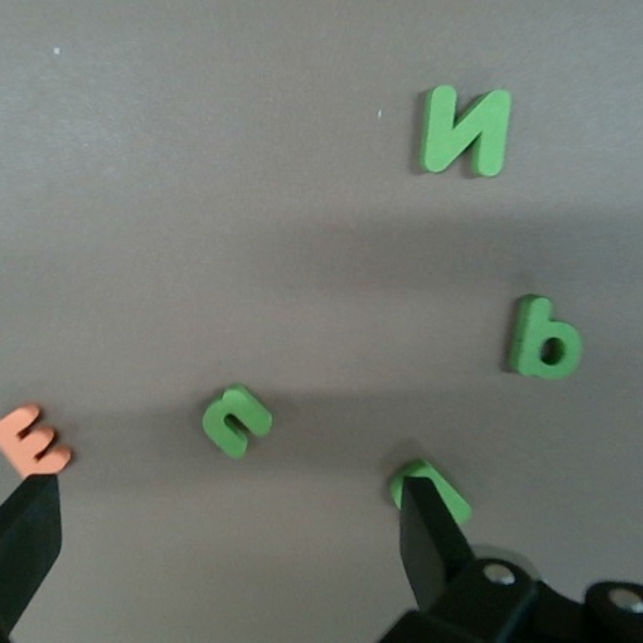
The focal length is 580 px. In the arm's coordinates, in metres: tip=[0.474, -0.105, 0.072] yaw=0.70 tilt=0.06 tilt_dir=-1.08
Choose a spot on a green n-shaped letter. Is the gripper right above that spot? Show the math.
Green n-shaped letter: pixel (216, 423)
Where the gripper would land: (243, 415)
Error right in the image ≈ -0.011 m
Error up in the image ≈ -0.004 m
Image right, in the arm's axes = (cos(yaw), sin(yaw)) = (cos(0.70), sin(0.70)) = (0.765, 0.644)
Image up, in the arm's axes = (-sin(yaw), cos(yaw)) = (-0.644, 0.765)
Move = error right × image right + error up × image up = -0.011 × (0.765, 0.644) + (-0.004) × (-0.644, 0.765) = (-0.006, -0.010) m
New position = tip + move = (0.474, -0.105) + (-0.006, -0.010) = (0.468, -0.115) m
Length of the move = √((-0.006)² + (-0.010)²) = 0.012 m
Lined up (within 0.02 m)? 0.012 < 0.02, so yes
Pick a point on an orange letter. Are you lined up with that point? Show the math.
Orange letter: pixel (30, 441)
Where the gripper would land: (243, 415)
Error right in the image ≈ -0.090 m
Error up in the image ≈ -0.011 m
Image right, in the arm's axes = (cos(yaw), sin(yaw)) = (cos(0.70), sin(0.70)) = (0.765, 0.644)
Image up, in the arm's axes = (-sin(yaw), cos(yaw)) = (-0.644, 0.765)
Move = error right × image right + error up × image up = -0.090 × (0.765, 0.644) + (-0.011) × (-0.644, 0.765) = (-0.062, -0.066) m
New position = tip + move = (0.474, -0.105) + (-0.062, -0.066) = (0.412, -0.171) m
Length of the move = √((-0.062)² + (-0.066)²) = 0.091 m
Lined up (within 0.02 m)? 0.091 ≥ 0.02, so no
